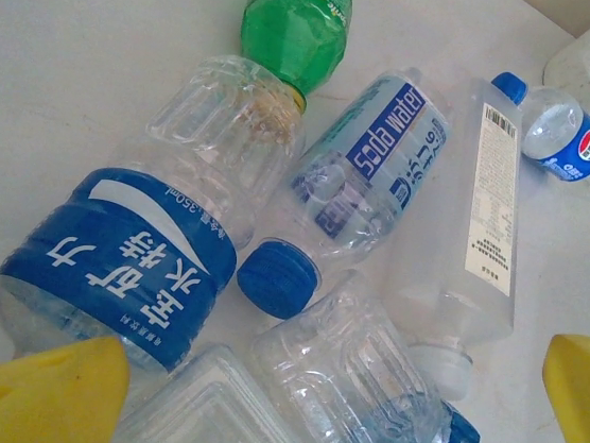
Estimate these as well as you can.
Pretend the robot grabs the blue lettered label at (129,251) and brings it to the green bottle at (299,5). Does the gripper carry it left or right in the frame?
Right.

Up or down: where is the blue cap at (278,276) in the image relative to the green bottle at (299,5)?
Down.

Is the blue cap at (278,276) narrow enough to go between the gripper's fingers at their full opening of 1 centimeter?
No.

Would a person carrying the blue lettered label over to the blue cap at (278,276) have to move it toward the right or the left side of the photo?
Right.

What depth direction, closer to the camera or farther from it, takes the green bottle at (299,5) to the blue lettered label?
Closer.

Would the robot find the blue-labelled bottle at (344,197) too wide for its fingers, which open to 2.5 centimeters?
Yes.

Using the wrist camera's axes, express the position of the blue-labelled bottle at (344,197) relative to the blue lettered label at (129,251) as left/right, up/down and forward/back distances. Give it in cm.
Right by 6.5 centimeters, up by 1.7 centimeters and forward by 6.4 centimeters.

